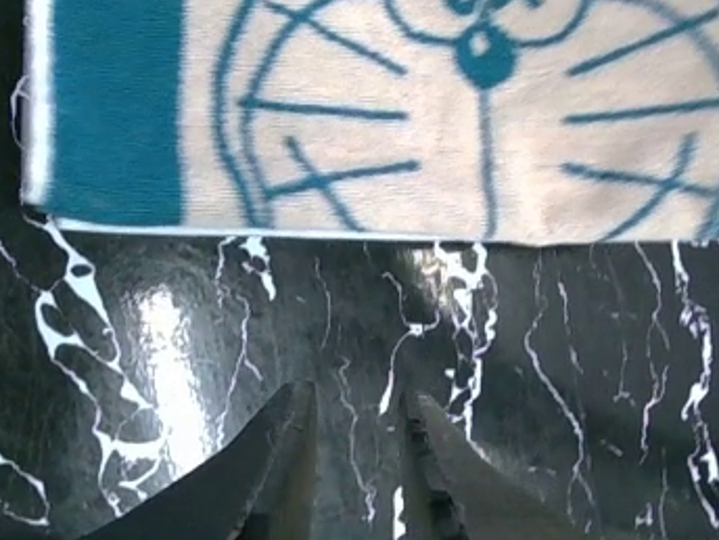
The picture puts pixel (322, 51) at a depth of 311 mm.
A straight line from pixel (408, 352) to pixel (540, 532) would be 271 mm long.
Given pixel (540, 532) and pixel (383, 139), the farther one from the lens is pixel (383, 139).
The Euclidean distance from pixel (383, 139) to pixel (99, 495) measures 170 mm.
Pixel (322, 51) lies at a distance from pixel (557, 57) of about 95 mm.
